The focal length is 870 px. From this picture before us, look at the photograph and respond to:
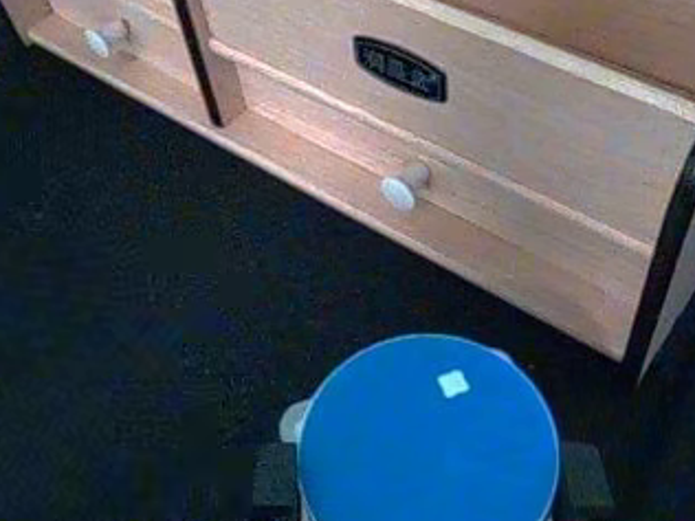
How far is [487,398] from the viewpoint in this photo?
155 mm

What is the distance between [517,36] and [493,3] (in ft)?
0.248

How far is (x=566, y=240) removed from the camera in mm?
239

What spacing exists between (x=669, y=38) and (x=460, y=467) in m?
0.148

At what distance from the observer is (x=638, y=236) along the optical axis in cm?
21.5

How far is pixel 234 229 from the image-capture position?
0.289 m

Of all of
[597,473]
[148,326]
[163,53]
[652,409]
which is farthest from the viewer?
[163,53]

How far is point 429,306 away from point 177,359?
0.077 metres

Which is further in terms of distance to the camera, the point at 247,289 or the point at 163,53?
the point at 163,53

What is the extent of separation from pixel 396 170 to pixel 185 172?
0.080m

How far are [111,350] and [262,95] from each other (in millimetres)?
99

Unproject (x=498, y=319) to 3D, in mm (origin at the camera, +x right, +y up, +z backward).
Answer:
(45, -18, -259)

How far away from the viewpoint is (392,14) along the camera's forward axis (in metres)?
0.215

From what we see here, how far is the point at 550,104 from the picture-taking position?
7.94 inches

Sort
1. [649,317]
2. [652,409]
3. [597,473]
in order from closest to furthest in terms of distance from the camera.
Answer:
[597,473] < [649,317] < [652,409]

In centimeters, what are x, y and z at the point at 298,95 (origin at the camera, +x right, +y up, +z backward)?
(-1.6, 5.4, -27.9)

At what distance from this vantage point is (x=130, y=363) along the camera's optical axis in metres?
0.263

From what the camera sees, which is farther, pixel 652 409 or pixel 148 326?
pixel 148 326

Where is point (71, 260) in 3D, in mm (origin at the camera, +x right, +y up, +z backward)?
(-90, 0, -289)

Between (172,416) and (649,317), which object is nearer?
(649,317)

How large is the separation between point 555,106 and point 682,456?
0.100 meters

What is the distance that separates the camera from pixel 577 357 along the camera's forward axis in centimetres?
24.8

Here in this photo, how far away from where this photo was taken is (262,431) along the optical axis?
9.66 inches
